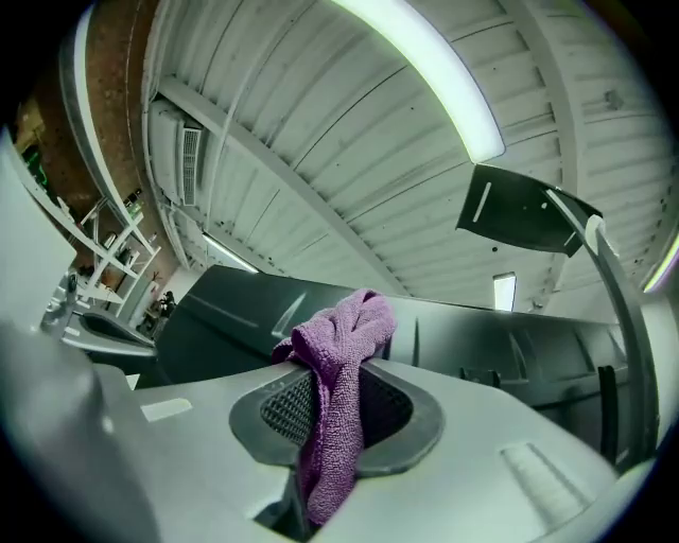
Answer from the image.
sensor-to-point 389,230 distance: 1.5 meters.
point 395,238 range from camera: 1.6 meters.
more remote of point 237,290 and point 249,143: Point 249,143.
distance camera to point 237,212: 1.9 meters.
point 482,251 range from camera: 1.3 meters.
